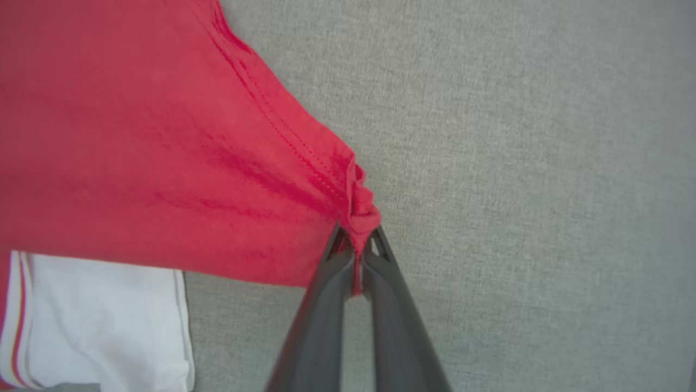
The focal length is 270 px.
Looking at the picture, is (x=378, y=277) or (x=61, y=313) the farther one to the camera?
(x=61, y=313)

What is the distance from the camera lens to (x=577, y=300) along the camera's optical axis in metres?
0.147

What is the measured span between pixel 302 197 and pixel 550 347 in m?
0.162

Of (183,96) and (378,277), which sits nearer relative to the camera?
(378,277)

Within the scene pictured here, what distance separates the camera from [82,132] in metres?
0.135

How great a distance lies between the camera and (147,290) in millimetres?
143

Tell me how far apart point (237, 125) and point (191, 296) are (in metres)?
0.095

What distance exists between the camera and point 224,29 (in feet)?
0.460

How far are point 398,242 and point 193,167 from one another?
11.4cm

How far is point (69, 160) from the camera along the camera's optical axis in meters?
0.134

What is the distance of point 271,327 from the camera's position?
0.143 meters

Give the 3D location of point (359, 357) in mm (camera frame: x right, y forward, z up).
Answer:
(7, 141, -87)

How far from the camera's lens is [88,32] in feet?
0.446

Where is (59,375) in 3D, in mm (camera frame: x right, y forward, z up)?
(-170, 146, -107)

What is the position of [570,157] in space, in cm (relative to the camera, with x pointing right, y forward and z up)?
(12.9, 15.0, 2.2)

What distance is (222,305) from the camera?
0.143 metres

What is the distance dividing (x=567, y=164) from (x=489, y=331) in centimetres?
10.5

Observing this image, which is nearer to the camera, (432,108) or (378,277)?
(378,277)

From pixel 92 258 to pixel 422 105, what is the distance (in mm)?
197

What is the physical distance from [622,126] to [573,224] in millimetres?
68

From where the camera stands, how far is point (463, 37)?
0.153 metres
